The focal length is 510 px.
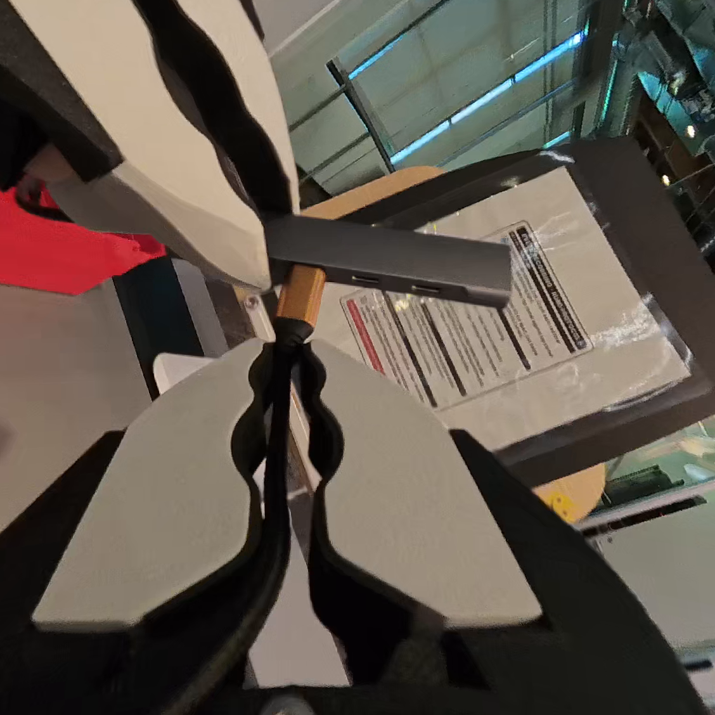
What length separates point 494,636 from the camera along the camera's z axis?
6.4 centimetres

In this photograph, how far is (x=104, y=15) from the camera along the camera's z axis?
10.5 cm

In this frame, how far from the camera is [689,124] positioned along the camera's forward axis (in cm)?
403.1

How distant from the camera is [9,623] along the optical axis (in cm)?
5.7

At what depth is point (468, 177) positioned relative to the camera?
492mm

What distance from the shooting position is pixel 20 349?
0.36 metres

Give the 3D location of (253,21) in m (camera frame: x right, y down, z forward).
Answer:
(-0.032, -0.097, 0.148)

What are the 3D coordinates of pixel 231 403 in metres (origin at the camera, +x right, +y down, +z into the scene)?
(-0.026, 0.009, 0.099)

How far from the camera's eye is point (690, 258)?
1.816 feet

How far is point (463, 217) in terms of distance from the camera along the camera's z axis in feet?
1.58

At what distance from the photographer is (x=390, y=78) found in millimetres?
4514

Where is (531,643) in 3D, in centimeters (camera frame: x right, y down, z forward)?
(2.0, 3.5, 6.4)

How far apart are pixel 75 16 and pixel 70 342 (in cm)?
37.4
